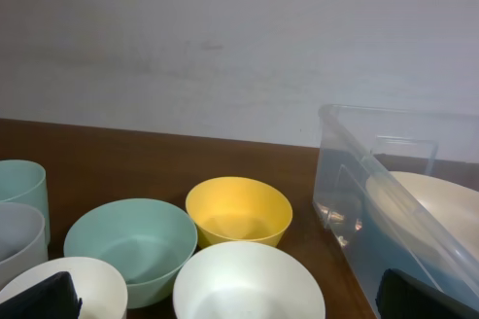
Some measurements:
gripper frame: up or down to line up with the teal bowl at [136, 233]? For pointing at the teal bowl at [136, 233], the required vertical shift in gripper coordinates is down.
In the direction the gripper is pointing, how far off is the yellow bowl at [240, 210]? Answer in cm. 27.7 cm forward.
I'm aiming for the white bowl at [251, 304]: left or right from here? right
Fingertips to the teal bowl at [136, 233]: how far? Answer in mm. It's 275 mm.
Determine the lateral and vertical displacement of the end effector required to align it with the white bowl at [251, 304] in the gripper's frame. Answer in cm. To line the gripper up with the white bowl at [251, 304] in its own frame, it should move 1.8 cm right and 16.0 cm down.
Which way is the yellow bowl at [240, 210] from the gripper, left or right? Right.
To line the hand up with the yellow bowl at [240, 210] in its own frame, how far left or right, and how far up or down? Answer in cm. Move the gripper 1.2 cm right and 14.8 cm down.
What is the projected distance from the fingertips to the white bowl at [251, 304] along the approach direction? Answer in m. About 0.136 m along the axis.
